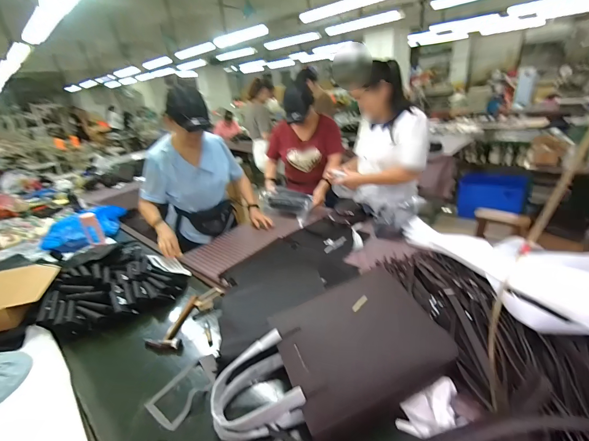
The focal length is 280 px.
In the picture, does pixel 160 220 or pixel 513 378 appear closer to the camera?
pixel 513 378

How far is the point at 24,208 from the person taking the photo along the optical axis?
6.748ft

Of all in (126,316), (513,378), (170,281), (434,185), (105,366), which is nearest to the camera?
(513,378)

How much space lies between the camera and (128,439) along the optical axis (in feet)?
2.194

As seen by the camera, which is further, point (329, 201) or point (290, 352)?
point (329, 201)

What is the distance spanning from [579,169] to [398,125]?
134.7cm

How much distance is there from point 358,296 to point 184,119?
931mm

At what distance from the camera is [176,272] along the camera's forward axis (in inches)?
45.54

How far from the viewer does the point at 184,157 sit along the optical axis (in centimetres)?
129.6

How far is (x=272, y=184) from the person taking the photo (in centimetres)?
169.7

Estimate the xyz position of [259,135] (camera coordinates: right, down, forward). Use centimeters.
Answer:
(-32.3, -78.8, 261.9)

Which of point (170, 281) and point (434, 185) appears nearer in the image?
point (170, 281)

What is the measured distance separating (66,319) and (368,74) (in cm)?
148.5

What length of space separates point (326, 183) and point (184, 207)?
73.9 centimetres

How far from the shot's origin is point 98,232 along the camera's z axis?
1528 millimetres

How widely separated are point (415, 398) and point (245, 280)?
0.660 meters

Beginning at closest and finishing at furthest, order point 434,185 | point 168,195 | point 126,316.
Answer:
point 126,316
point 168,195
point 434,185

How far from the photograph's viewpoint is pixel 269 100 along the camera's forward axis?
2530 millimetres

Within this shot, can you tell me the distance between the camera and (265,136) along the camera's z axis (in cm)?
259.4

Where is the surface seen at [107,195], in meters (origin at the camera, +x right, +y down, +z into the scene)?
(-1.554, -0.212, 2.351)

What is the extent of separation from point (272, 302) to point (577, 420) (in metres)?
0.681

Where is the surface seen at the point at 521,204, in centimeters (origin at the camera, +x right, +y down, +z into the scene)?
(179.0, -12.9, 221.7)

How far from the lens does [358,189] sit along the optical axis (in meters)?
1.419
